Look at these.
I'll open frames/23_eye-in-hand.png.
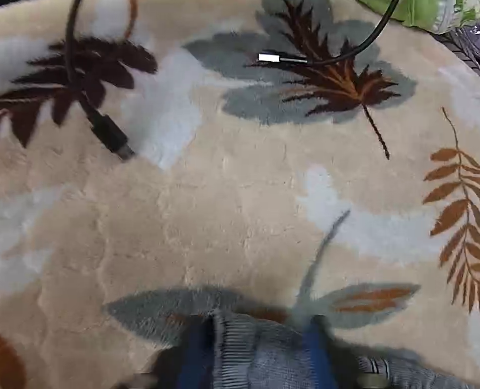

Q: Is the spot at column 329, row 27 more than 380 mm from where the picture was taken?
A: no
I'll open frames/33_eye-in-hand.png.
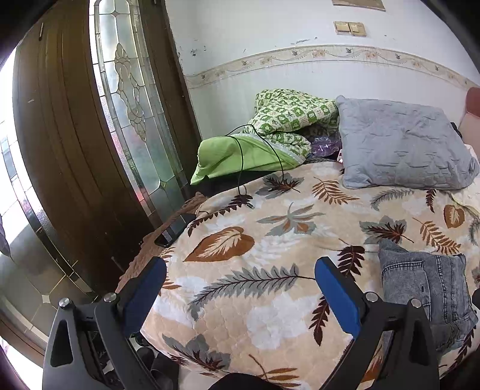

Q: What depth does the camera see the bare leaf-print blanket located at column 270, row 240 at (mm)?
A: 418
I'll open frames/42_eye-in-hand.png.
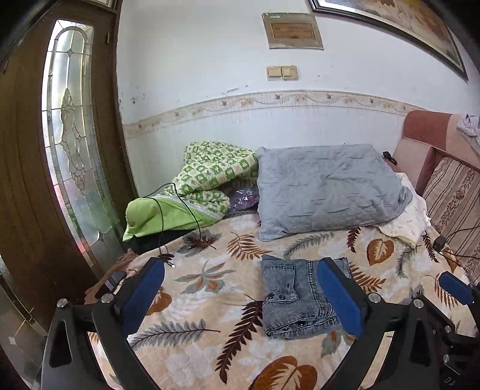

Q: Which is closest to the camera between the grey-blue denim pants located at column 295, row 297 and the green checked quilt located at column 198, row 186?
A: grey-blue denim pants
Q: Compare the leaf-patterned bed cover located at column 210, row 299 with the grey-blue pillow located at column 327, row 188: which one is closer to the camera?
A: leaf-patterned bed cover
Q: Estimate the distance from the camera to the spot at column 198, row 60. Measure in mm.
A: 826
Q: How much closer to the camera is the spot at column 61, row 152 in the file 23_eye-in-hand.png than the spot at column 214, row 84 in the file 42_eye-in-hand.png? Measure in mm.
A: 765
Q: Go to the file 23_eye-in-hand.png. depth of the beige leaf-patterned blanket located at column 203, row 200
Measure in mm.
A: 141
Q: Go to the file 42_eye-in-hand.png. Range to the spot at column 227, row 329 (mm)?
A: 340
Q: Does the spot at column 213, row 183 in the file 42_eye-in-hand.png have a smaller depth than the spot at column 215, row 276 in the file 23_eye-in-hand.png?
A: no
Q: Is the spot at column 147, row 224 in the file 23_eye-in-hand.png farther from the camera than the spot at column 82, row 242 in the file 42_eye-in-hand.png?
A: no
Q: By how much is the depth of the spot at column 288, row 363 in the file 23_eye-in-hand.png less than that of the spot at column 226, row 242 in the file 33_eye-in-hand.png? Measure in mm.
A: 321
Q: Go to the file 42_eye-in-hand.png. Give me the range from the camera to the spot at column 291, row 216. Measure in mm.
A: 630
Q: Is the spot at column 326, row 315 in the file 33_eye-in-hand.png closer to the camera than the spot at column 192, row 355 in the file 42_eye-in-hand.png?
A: yes
